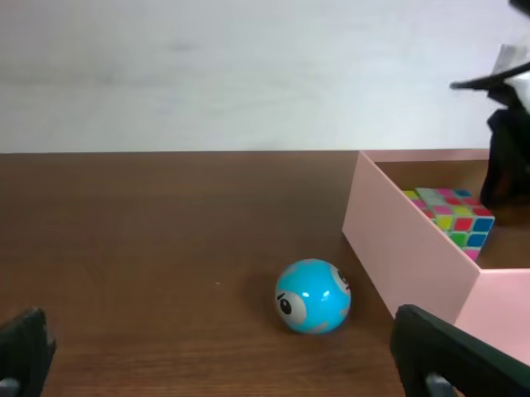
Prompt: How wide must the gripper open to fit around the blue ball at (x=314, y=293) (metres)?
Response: About 0.056 m.

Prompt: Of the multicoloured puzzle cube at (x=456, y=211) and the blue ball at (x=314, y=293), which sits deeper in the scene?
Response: My answer is the multicoloured puzzle cube.

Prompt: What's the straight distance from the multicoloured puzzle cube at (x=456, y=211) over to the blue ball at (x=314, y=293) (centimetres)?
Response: They're about 18.8 cm apart.

